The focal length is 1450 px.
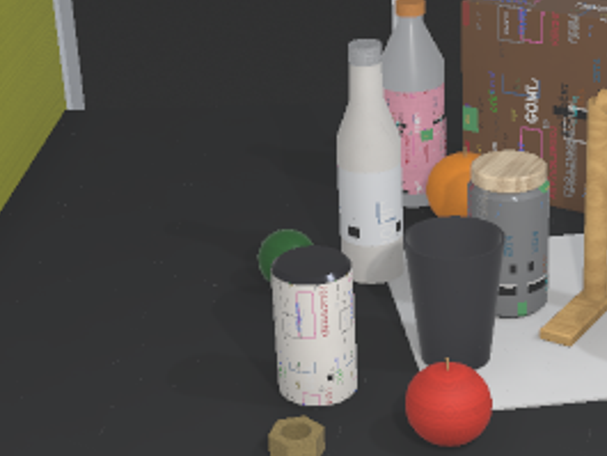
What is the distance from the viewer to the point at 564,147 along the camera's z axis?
150.7 centimetres

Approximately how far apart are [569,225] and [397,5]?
284 millimetres

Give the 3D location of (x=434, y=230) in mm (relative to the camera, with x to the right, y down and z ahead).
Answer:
(112, 2, 1260)

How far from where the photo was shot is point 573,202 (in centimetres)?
152.6

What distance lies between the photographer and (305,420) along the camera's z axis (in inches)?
45.60

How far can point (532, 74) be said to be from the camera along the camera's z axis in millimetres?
1495

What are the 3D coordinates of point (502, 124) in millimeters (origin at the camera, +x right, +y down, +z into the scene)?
(209, -108, 1540)

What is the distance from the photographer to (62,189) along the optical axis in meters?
1.657

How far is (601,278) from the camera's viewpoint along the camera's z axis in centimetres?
131.6

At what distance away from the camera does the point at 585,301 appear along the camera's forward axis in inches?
52.12

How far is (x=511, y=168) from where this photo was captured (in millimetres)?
1284

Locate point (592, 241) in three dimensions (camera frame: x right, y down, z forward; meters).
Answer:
(0.254, 0.012, 1.302)

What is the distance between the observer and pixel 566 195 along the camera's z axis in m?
1.528
